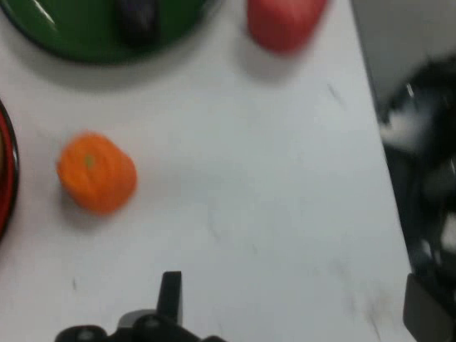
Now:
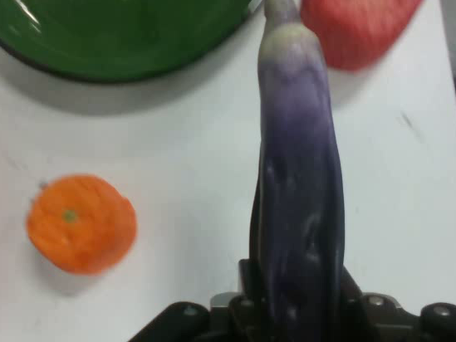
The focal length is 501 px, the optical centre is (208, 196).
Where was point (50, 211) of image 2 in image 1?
[74, 157]
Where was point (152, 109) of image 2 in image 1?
[145, 86]
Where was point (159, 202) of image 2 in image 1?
[154, 156]
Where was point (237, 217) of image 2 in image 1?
[214, 165]
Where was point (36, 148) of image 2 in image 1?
[56, 120]
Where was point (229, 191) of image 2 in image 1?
[207, 145]
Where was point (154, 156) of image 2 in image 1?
[149, 122]
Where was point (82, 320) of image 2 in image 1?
[99, 248]
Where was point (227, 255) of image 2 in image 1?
[208, 193]
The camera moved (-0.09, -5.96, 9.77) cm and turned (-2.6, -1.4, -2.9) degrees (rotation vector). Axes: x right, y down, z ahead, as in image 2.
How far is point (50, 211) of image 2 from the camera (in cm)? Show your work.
Match in image 1: (74, 157)
Lens distortion: small
Corrected for the turn = (74, 157) rotated by (2.6, 1.4, 2.9) degrees = (89, 128)
Parallax in y = 128 - 211 = -83 px
Pixels from centre = 128 - 196 = -68 px
Depth = (focal length * move down - pixels from centre * move ahead) / parallax = (501 * (-5.96) - (-68) * 9.77) / (-83) = (-2985.96 - (-664.36)) / (-83) = -2321.6 / (-83) = 28.0 cm
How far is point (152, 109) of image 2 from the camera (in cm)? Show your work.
Match in image 1: (145, 86)
Lens distortion: small
Corrected for the turn = (145, 86) rotated by (2.6, 1.4, 2.9) degrees = (163, 59)
Parallax in y = 59 - 109 = -50 px
Pixels from centre = 59 - 196 = -137 px
Depth = (focal length * move down - pixels from centre * move ahead) / parallax = (501 * (-5.96) - (-137) * 9.77) / (-50) = (-2985.96 - (-1338.49)) / (-50) = -1647.47 / (-50) = 32.9 cm
